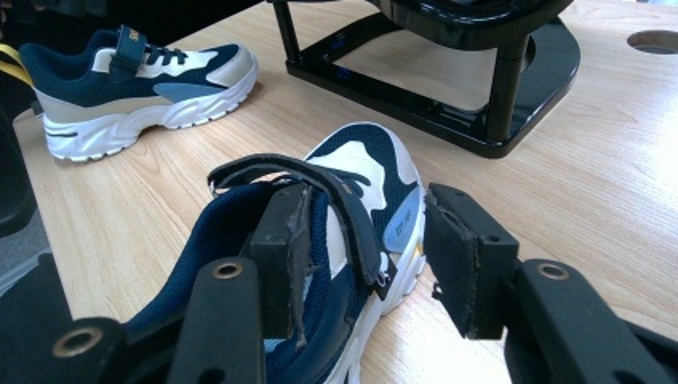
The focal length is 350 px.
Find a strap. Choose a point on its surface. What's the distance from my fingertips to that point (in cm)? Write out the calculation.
Where the fingertips would meet: at (365, 211), depth ≈ 11.2 cm
Strap: at (128, 58), depth ≈ 30.4 cm
Forward = object depth − fingertip depth = 30.4 − 11.2 = 19.2 cm
Right of the fingertips ≈ -19.3 cm
Down from the fingertips ≈ -12.4 cm
Distance = √(forward² + right² + down²) = √(19.2² + (-19.3)² + (-12.4)²) = 29.9 cm
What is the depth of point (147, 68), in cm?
32.5
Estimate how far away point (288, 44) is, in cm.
38.3
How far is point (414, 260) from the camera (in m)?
0.188
